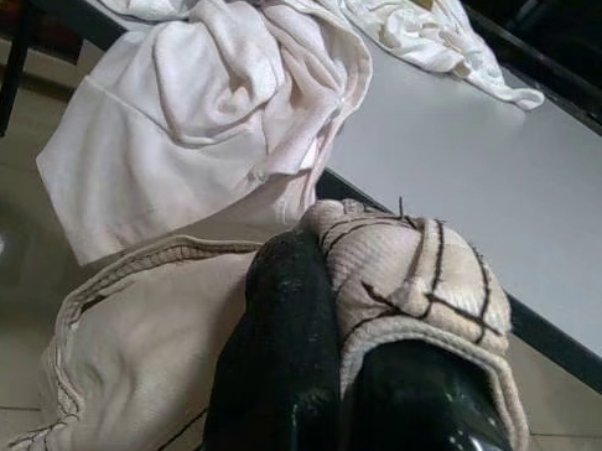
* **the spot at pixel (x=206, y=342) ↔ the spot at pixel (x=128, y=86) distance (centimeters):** 15.9
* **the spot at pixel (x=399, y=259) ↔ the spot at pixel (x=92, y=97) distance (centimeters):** 20.4
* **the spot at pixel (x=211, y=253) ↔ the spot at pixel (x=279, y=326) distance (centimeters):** 7.0
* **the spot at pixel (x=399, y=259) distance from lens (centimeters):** 7.0
